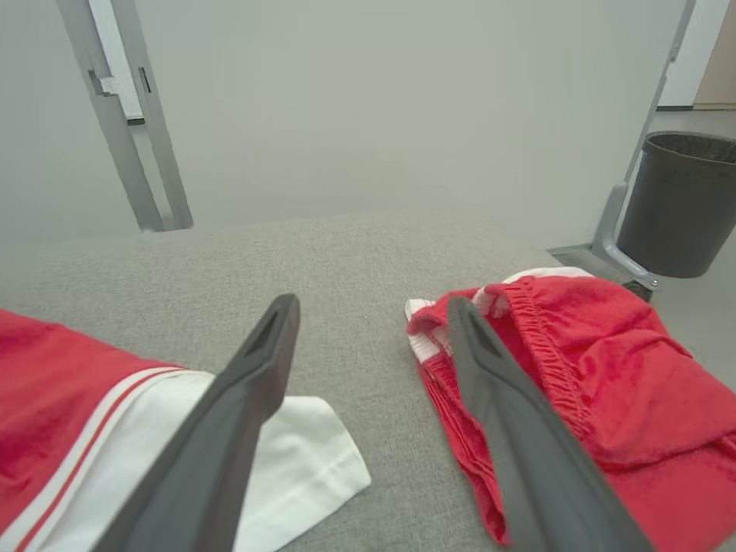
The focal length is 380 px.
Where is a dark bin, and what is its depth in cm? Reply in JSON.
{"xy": [701, 204], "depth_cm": 85.8}
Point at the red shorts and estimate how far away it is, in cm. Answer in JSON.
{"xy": [605, 383], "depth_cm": 18.6}
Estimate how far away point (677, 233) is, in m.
0.918
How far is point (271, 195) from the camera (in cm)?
68.3
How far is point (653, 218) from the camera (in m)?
0.937
